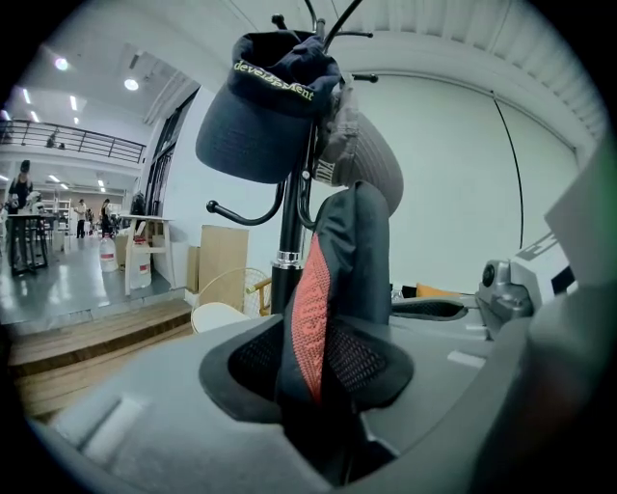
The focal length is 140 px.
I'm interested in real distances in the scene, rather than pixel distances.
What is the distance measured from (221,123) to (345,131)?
0.450 feet

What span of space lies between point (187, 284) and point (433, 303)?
6.226 feet

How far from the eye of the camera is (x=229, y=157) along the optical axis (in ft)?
0.382

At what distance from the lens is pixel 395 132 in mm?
808

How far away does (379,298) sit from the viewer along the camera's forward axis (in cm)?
8.8

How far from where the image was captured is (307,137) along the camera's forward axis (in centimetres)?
17.5

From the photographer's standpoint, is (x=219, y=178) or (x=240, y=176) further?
(x=219, y=178)

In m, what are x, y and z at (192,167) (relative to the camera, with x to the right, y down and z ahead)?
(-1.364, -0.903, 1.333)

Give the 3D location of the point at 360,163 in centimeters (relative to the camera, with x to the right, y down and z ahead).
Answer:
(6.4, -9.9, 16.0)

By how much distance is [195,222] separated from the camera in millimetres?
1273

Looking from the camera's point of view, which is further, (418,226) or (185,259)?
(185,259)

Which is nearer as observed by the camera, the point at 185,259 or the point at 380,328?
the point at 380,328

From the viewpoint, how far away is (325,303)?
85mm

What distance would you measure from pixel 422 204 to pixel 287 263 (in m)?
0.972

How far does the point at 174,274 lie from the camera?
1.221 meters

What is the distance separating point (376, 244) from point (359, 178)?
0.386 feet

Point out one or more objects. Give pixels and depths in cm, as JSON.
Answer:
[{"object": "black garment", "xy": [357, 251], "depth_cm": 9.8}]

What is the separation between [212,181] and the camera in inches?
46.84
